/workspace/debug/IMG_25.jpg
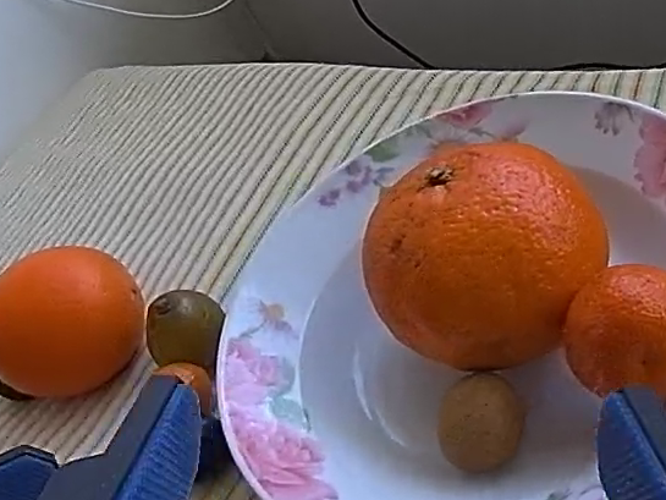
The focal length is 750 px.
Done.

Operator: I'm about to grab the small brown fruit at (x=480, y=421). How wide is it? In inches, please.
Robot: About 1.0 inches.
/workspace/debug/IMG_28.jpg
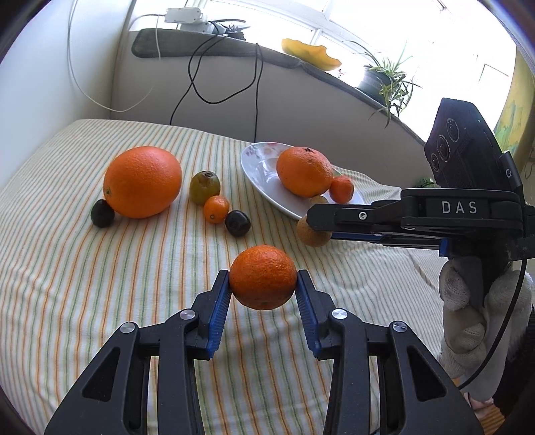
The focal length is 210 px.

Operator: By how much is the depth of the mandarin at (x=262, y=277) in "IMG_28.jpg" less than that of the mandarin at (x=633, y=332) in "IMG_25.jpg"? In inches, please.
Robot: 3.0 inches.
